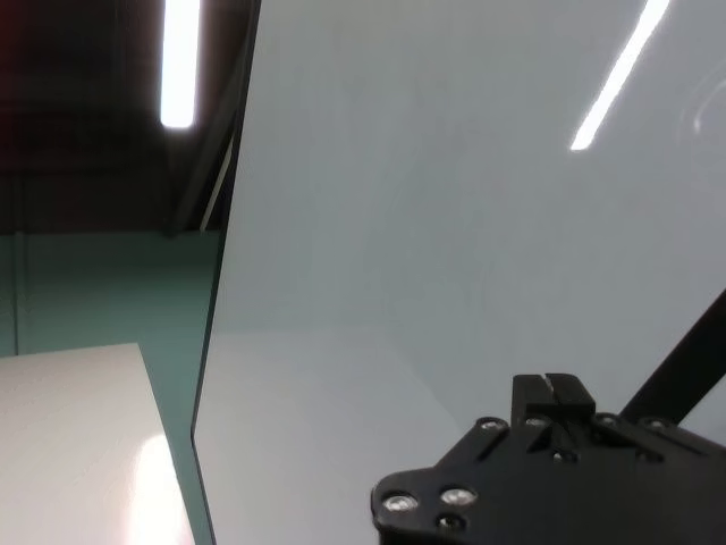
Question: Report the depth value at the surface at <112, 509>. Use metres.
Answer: 1.343 m

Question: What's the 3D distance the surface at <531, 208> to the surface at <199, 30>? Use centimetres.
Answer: 167.9 cm

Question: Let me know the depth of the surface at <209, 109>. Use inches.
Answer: 85.0 in

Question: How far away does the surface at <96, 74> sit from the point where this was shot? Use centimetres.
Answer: 213.8 cm

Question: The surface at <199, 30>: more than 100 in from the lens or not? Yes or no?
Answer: no

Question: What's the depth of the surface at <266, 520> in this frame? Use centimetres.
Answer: 61.8 cm

